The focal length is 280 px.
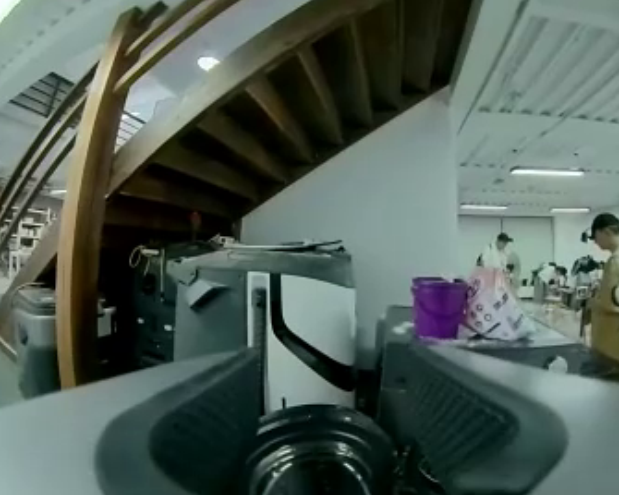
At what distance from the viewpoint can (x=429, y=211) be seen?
202.4cm

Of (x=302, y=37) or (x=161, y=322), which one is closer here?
(x=302, y=37)

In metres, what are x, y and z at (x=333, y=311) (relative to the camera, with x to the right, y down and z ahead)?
(0.080, 0.217, 0.935)

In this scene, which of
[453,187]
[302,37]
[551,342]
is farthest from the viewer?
[453,187]

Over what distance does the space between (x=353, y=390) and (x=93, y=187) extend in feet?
4.69

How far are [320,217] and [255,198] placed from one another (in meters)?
0.55

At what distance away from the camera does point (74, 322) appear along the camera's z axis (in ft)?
3.50

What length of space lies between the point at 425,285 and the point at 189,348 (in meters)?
0.81

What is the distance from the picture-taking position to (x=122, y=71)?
112.5 cm

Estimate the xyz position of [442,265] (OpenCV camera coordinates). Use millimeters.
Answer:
(1027, 153, 2022)

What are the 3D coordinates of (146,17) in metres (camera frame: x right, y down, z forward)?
(-0.924, -1.231, 1.100)

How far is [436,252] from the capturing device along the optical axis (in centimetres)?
202.6

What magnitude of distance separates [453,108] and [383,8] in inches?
53.21

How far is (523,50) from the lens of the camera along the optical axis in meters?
1.38

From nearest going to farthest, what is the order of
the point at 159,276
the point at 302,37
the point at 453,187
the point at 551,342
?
the point at 551,342, the point at 302,37, the point at 159,276, the point at 453,187

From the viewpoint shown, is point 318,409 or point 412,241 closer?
point 318,409

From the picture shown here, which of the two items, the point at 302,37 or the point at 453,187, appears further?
the point at 453,187

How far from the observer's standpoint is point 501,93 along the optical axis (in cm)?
197.5

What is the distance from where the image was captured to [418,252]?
80.48 inches

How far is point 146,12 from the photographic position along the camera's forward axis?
1095 mm

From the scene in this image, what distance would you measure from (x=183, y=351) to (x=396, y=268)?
1.60 meters

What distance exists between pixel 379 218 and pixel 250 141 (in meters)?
1.12

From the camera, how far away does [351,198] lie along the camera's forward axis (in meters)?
2.12
